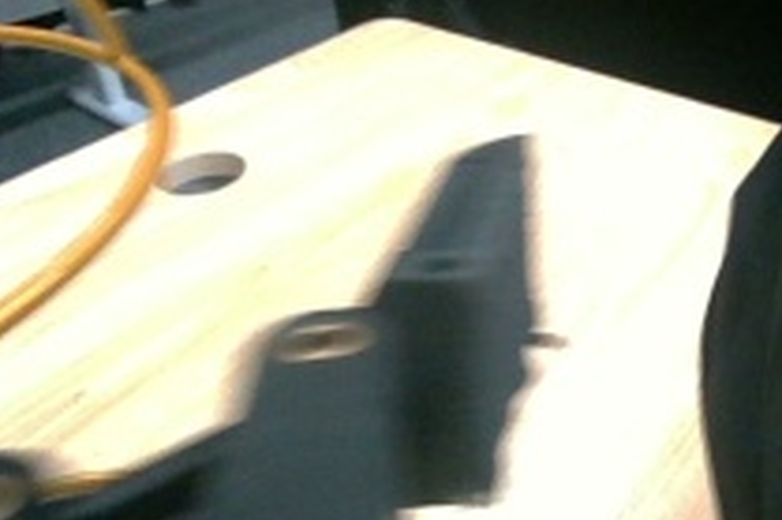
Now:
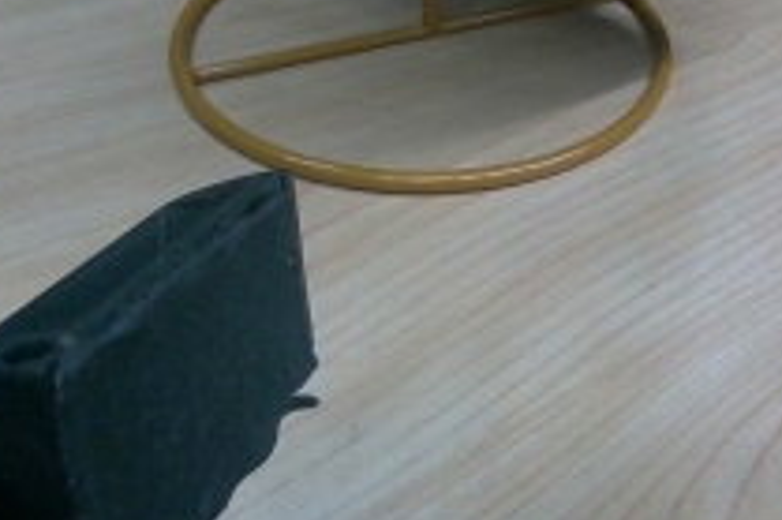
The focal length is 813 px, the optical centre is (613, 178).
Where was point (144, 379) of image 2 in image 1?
on the gripper
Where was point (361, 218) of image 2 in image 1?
out of view
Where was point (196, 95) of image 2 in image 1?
out of view
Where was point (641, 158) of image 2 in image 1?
out of view
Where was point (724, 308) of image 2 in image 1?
out of view
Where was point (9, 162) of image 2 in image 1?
out of view
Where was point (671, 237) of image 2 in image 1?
out of view
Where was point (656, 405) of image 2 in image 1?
out of view
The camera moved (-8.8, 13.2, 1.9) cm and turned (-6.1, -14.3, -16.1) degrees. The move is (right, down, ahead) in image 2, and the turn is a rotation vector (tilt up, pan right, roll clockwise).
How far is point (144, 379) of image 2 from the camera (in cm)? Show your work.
Match in image 1: it moves with the camera, so can't triangulate
Estimated depth ≈ 6.3 cm
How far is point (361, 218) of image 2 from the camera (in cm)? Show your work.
Match in image 1: out of view, so can't triangulate
Estimated depth ≈ 20.3 cm
